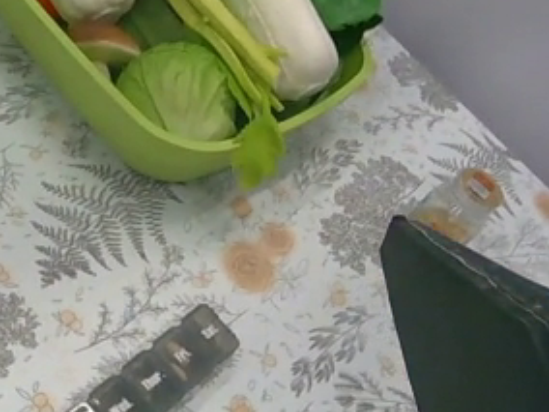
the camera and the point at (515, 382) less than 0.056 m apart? No.
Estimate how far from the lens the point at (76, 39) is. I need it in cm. 57.3 cm from the camera.
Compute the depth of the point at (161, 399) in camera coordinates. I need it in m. Estimated at 0.485 m.
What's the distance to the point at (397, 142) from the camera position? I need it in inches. I'd say 30.2 in.
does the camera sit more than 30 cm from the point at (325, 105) Yes.
